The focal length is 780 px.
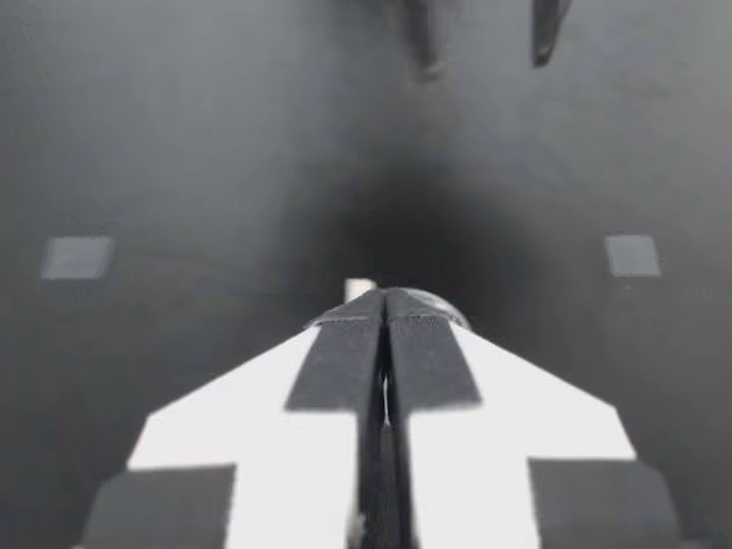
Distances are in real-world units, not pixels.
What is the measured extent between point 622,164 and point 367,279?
122 mm

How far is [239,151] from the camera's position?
33.1 centimetres

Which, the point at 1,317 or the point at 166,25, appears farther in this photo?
the point at 166,25

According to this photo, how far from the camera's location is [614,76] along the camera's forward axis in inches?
13.89

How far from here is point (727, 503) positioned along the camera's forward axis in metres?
0.25

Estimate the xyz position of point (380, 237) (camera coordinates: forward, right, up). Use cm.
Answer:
(30.7, 0.6, 1.5)

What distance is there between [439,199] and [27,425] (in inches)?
6.83

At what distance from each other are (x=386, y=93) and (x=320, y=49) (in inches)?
1.64

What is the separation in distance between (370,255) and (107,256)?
101 mm

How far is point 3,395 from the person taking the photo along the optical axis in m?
0.27

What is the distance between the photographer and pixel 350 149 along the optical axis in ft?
1.09

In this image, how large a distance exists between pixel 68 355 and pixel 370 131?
151 mm

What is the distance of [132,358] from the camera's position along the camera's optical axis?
281 millimetres

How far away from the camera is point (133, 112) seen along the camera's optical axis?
1.129 ft

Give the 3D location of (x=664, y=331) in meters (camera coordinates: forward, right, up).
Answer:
(0.283, 0.110, -0.021)

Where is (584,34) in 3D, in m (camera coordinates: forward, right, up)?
(0.368, 0.105, 0.115)

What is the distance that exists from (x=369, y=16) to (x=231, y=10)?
67 millimetres

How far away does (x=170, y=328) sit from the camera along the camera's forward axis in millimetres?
287

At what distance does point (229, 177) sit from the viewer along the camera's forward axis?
12.75 inches
